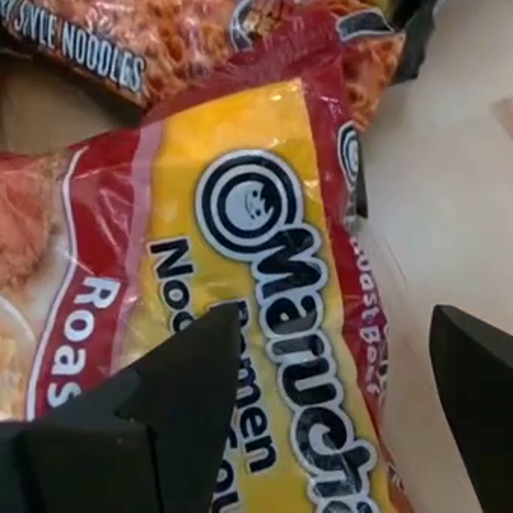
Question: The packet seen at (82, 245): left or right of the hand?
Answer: Left.

